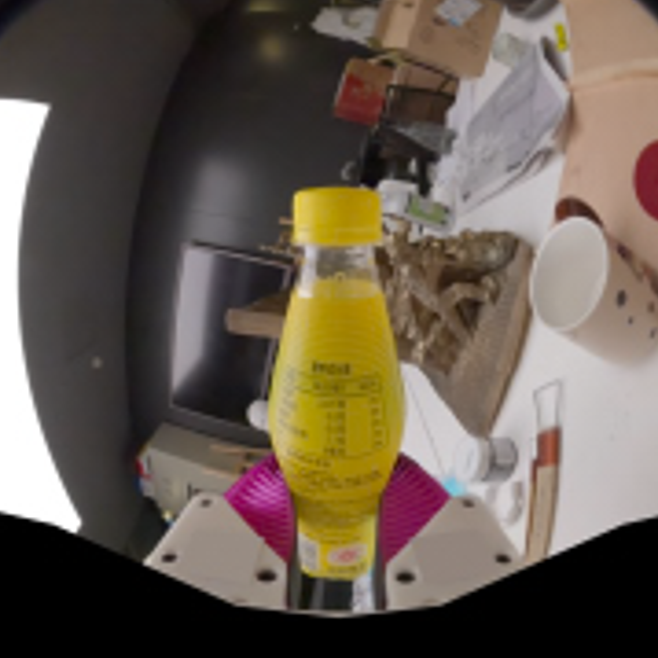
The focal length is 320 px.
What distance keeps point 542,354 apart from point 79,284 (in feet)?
8.49

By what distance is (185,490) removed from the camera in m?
2.68

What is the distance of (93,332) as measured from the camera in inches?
82.82

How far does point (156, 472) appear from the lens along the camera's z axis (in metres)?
2.63

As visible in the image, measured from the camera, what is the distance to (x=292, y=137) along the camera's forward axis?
2.11 m

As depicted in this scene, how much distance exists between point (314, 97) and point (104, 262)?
6.871 ft

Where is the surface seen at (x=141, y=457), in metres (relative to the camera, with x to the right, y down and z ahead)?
(-1.855, 1.266, 2.579)

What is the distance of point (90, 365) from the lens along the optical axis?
2.11 metres

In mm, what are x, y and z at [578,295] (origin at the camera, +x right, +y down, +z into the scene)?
(204, -27, 203)

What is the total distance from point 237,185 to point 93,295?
144.2 cm

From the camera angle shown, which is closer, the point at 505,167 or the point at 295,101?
the point at 505,167

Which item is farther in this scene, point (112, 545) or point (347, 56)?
point (112, 545)

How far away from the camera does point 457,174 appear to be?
0.65 m

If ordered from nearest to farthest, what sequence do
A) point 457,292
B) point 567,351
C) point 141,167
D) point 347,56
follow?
point 567,351 → point 457,292 → point 347,56 → point 141,167

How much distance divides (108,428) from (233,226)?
2.26 metres

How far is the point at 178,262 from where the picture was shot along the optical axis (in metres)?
2.43

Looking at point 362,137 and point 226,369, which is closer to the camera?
point 362,137

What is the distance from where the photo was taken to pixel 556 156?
30.4 centimetres

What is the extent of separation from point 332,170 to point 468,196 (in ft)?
6.13

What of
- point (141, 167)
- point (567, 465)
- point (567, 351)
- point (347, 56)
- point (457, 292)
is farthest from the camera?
point (141, 167)

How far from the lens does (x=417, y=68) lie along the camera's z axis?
1377mm

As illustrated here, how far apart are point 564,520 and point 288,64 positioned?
2901 millimetres

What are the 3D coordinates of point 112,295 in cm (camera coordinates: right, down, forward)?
(-187.1, -27.9, 229.3)
